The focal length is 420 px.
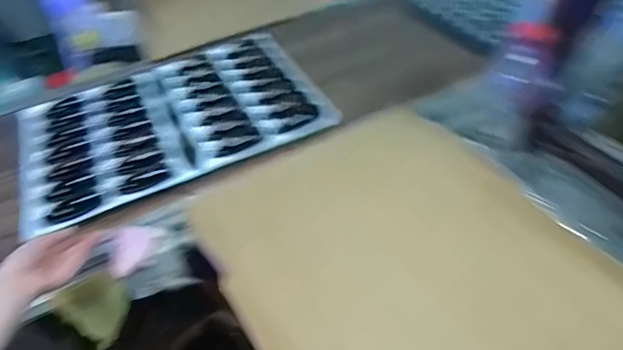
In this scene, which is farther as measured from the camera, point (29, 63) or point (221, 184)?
point (29, 63)

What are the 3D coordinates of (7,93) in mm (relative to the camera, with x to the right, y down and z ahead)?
(-854, -228, 1125)

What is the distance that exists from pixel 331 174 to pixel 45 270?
0.421 m

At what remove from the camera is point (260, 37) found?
949 mm

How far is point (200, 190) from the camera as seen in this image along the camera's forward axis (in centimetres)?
67.9

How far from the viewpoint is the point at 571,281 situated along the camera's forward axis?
0.695m

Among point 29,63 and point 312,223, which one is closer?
point 312,223

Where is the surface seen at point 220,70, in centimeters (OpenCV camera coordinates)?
(-19.7, -22.4, 88.1)

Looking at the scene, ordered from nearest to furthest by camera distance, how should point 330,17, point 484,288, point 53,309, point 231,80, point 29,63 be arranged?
point 53,309 < point 484,288 < point 231,80 < point 330,17 < point 29,63

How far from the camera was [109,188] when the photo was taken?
672 mm

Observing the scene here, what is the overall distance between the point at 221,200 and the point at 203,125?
0.185m

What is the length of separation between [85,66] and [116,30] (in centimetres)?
12.5

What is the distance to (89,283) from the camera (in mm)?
625

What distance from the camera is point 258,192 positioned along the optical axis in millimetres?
668

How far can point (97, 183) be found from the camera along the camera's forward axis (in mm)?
688

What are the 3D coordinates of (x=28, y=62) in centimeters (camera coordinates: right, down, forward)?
(-149.1, -59.3, 211.7)

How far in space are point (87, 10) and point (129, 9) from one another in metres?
0.094

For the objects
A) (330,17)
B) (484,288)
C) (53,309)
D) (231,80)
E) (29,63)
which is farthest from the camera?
(29,63)

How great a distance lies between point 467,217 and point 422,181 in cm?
10.0

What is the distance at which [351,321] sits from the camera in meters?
0.727

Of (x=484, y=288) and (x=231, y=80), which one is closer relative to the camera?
(x=484, y=288)

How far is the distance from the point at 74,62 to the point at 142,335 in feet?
2.413

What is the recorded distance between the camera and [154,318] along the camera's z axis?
112.3cm
